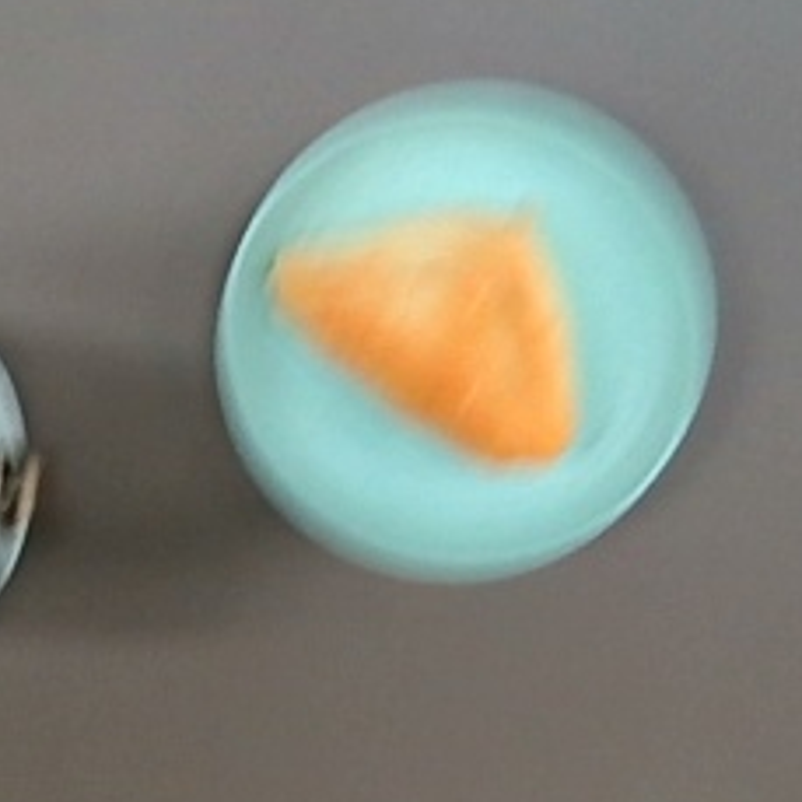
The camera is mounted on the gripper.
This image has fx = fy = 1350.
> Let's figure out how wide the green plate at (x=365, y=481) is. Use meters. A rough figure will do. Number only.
0.21
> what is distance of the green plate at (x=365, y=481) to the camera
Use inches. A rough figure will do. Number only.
23
